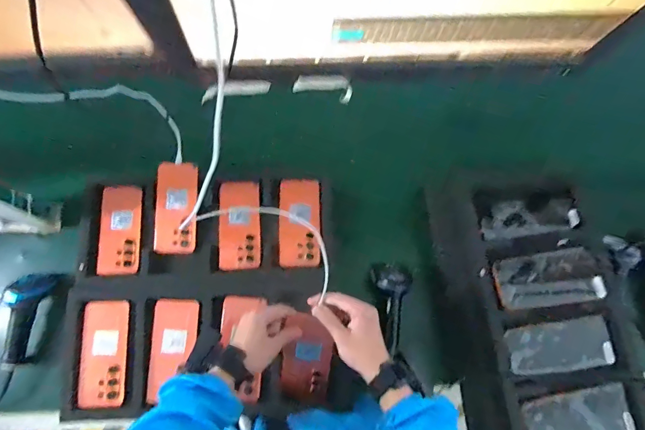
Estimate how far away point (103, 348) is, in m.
0.658
